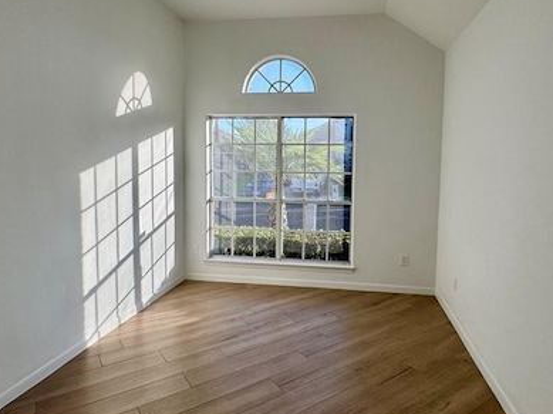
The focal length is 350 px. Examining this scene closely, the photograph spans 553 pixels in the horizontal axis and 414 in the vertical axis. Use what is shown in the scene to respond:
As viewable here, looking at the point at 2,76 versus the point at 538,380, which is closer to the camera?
the point at 538,380

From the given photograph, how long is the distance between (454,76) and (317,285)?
8.09 ft

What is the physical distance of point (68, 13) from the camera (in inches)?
90.0

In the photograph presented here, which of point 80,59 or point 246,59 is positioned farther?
point 246,59

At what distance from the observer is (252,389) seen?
85.7 inches

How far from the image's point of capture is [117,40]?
2732 millimetres

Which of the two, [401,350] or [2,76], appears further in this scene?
[401,350]

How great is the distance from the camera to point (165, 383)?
7.42 feet

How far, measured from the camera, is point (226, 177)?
157 inches

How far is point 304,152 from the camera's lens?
3.77 metres

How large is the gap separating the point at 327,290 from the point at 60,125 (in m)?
2.78

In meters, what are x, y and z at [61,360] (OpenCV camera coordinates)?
(-1.38, 0.98, 2.46)

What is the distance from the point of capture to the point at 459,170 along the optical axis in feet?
9.10

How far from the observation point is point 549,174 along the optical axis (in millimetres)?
1472

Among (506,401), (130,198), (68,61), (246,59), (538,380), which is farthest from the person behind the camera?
(246,59)

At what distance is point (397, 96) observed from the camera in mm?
3376

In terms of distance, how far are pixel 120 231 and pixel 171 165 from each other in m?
0.98

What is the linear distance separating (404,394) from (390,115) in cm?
247

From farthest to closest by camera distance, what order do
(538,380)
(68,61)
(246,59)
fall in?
1. (246,59)
2. (68,61)
3. (538,380)

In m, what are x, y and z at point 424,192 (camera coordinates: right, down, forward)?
(1.53, -0.16, 3.46)

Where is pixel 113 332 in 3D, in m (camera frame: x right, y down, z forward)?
(-1.27, 0.97, 2.93)

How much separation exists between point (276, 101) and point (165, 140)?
1.19 m

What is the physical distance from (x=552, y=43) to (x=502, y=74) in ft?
1.80
